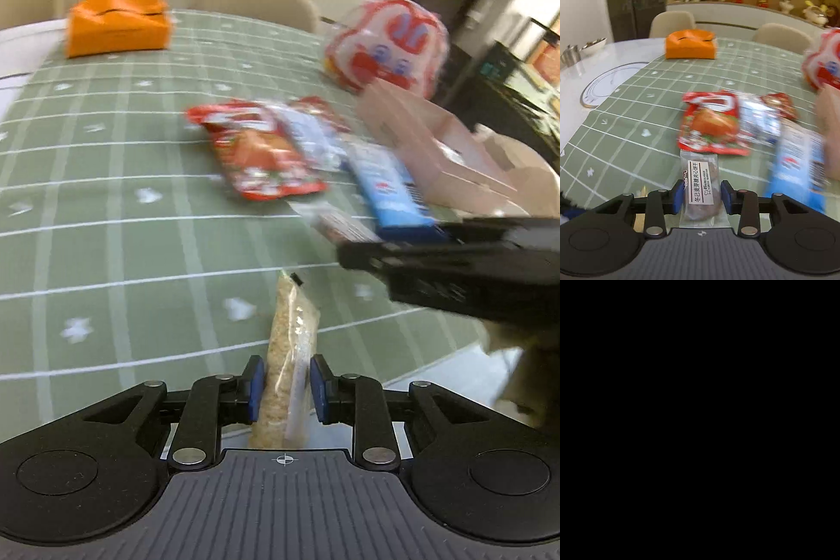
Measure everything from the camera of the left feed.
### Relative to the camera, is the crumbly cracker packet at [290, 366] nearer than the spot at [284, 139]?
yes

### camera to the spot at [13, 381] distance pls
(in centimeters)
about 12.2 centimeters

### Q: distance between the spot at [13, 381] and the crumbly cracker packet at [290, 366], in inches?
about 5.9 inches

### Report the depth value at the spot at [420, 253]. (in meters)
about 0.125 meters

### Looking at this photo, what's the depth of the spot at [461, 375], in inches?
about 9.3 inches

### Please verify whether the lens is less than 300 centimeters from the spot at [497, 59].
yes

